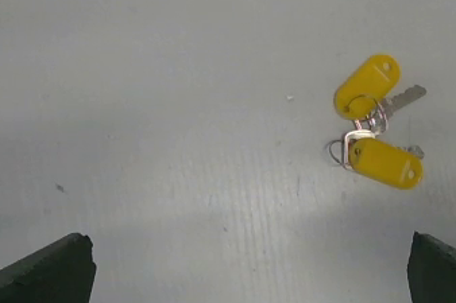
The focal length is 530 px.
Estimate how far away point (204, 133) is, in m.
0.29
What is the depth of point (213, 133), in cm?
29.4
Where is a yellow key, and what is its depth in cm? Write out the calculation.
Position in the image: (375, 78)
Edges: (353, 73), (381, 101)
Size in the image = √((381 - 353)² + (101 - 73)²) = 40 px
Physical size ≈ 2.3 cm
Distance from the camera = focal length · physical size / size in the image = 530 · 2.3 / 40 = 30.5 cm
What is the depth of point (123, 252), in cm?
27.9
